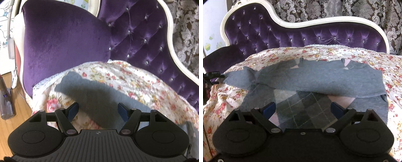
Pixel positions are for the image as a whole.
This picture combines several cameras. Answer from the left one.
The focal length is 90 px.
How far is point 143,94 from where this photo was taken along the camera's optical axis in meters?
0.244

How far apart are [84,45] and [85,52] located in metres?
0.019

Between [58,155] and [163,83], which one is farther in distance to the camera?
[163,83]

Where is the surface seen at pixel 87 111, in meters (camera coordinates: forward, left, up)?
(0.145, 0.018, -0.047)

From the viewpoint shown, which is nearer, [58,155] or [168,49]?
[58,155]

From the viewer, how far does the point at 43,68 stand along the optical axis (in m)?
0.171

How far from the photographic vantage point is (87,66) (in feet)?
0.816

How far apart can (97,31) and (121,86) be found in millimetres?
192

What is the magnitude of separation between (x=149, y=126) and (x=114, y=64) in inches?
12.98

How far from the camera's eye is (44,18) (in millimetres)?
133

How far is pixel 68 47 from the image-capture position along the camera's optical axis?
0.663 feet

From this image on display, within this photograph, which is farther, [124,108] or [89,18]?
[89,18]

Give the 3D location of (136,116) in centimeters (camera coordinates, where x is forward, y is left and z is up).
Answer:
(8.1, -3.7, -3.3)

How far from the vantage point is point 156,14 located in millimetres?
291

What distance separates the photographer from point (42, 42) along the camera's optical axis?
0.150 metres

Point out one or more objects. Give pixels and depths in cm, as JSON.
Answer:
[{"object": "garment", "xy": [97, 94], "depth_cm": 17.8}, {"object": "purple velvet cushion", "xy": [62, 41], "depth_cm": 18.3}]

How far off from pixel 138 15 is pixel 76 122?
0.450 m

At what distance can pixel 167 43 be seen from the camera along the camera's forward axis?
357 mm
